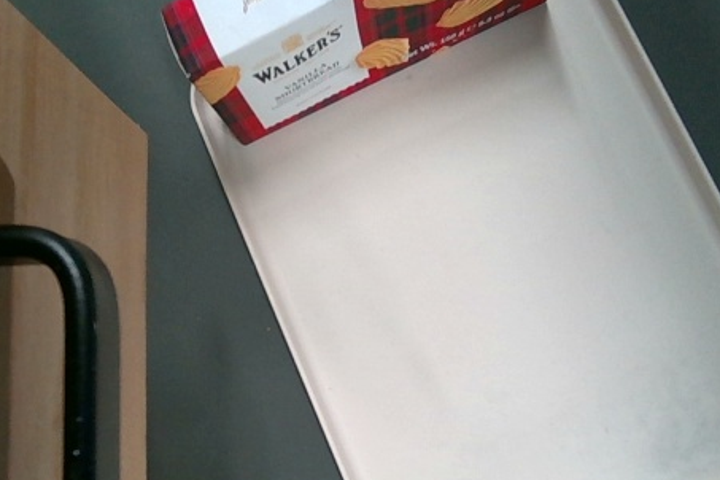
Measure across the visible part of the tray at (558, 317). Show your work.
Real span ~ 27.0 cm
Edge pixels: (301, 374), (718, 194)
Span in pixels = sqrt((718 - 301)**2 + (374 - 194)**2) = 454 px
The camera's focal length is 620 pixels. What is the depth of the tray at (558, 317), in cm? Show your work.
Depth = focal length * real span / span in pixels = 620 * 27.0 / 454 = 36.9 cm
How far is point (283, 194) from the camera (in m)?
0.396
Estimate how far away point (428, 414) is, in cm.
37.4
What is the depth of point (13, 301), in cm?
16.1
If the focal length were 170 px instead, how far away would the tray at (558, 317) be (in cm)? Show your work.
Depth = focal length * real span / span in pixels = 170 * 27.0 / 454 = 10.1 cm
